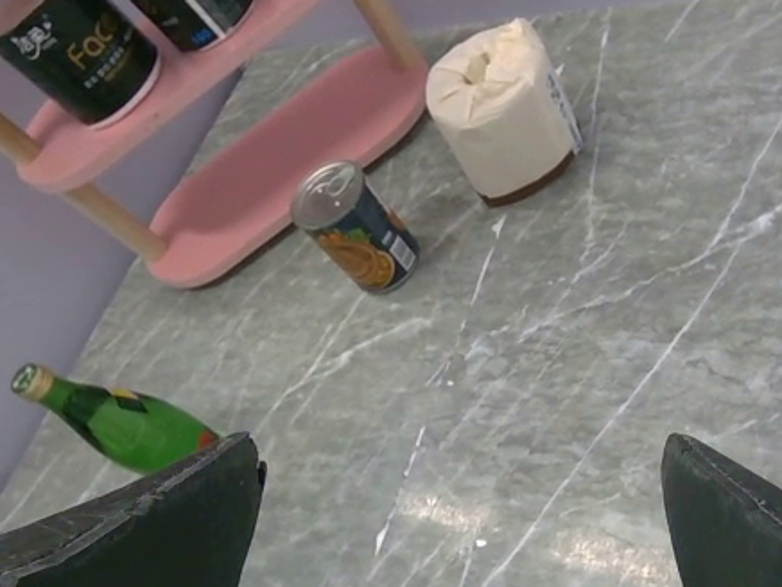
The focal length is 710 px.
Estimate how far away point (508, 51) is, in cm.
57.4
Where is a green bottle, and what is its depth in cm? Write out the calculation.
Position in the image: (140, 431)
Opposite edges: (95, 450), (125, 390)
Apparent size = √((125 − 95)² + (450 − 390)²) = 67 px
Physical size ≈ 5.5 cm
Distance from the camera = focal length × physical size ÷ apparent size = 710 × 5.5 ÷ 67 = 58.3 cm
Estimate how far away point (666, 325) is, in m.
0.546
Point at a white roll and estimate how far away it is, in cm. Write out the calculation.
Position in the image: (495, 99)
Opposite edges: (466, 42), (545, 179)
Apparent size = √((545 − 466)² + (179 − 42)²) = 158 px
Physical size ≈ 13.6 cm
Distance from the camera = focal length × physical size ÷ apparent size = 710 × 13.6 ÷ 158 = 61.1 cm
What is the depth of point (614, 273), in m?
0.587
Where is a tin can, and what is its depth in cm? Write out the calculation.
Position in the image: (336, 207)
Opposite edges: (308, 177), (407, 276)
Apparent size = √((407 − 308)² + (276 − 177)²) = 140 px
Physical size ≈ 12.5 cm
Distance from the camera = focal length × physical size ÷ apparent size = 710 × 12.5 ÷ 140 = 63.4 cm
